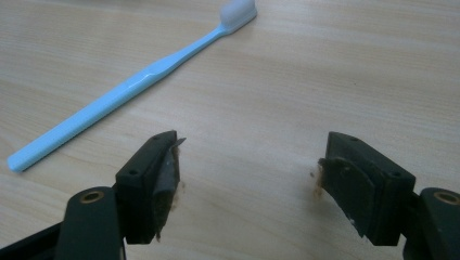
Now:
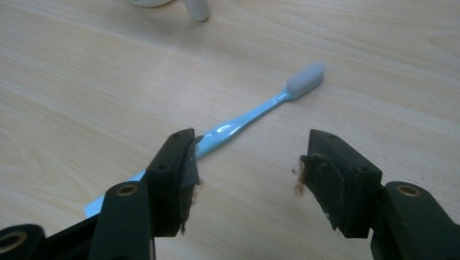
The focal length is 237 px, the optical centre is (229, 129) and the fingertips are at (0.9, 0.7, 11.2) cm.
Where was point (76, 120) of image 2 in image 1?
[10, 83]
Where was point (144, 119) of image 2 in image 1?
[84, 71]
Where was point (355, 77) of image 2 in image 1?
[286, 9]
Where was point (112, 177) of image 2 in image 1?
[44, 128]
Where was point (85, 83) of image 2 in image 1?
[23, 49]
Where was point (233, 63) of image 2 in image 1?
[170, 12]
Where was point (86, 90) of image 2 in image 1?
[23, 54]
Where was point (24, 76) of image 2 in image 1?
out of view
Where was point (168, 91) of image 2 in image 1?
[109, 44]
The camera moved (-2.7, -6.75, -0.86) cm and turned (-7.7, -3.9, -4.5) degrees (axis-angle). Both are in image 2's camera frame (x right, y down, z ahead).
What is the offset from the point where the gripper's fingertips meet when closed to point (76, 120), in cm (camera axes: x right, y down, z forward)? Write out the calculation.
In image 1: (10, 83)
Lens distortion: small
With the camera's turn undone = (10, 83) rotated by (7.7, 3.9, 4.5) degrees = (36, 36)
Shift in y = 36 − 120 = -84 px
Pixels from centre = 36 − 129 = -93 px
Depth = (focal length × move down − pixels from centre × move ahead) ÷ shift = (237 × (-6.75) − (-93) × (-0.86)) ÷ (-84) = (-1599.75 − 79.98) ÷ (-84) = -1679.73 ÷ (-84) = 20.0 cm
Right of the camera ≈ -13.1 cm
Down from the camera ≈ -0.8 cm
From the fingertips = (right, down, depth) − fingertips = (-13.1, -0.8, 20.0) − (0.9, 0.7, 11.2) = (-14.0, -1.5, 8.8) cm
Would the fingertips close on that exact spot? no
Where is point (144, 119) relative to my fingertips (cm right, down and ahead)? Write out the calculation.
In image 1: (84, 71)
Lens distortion: small
With the camera's turn undone = (84, 71) rotated by (7.7, 3.9, 4.5) degrees = (106, 28)
Shift in y = 28 − 119 = -91 px
Pixels from centre = 28 − 129 = -101 px
Depth = (focal length × move down − pixels from centre × move ahead) ÷ shift = (237 × (-6.75) − (-101) × (-0.86)) ÷ (-91) = (-1599.75 − 86.86) ÷ (-91) = -1686.61 ÷ (-91) = 18.5 cm
Right of the camera = (x − centre x) × depth ÷ focal length = (144 − 229) × 18.5 ÷ 237 = -6.6 cm
Down from the camera = (y − centre y) × depth ÷ focal length = (119 − 129) × 18.5 ÷ 237 = -0.8 cm
From the fingertips = (right, down, depth) − fingertips = (-6.6, -0.8, 18.5) − (0.9, 0.7, 11.2) = (-7.5, -1.5, 7.3) cm
Would the fingertips close on that exact spot? no
